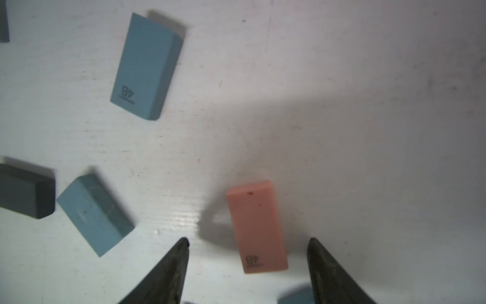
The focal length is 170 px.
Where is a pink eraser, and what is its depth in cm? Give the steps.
Position in the image: (252, 203)
Edge pixels: (248, 184), (265, 271)
Apparent span = √((265 - 248)² + (271 - 184)²) = 89 px
Actual span ≈ 4.5 cm
Distance from the camera = focal length · actual span / apparent span = 170 · 4.5 / 89 = 8.6 cm
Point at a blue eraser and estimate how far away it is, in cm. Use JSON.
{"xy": [152, 43], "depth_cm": 8.4}
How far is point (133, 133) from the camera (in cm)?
10.0
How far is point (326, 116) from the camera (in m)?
0.086
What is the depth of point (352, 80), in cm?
8.2
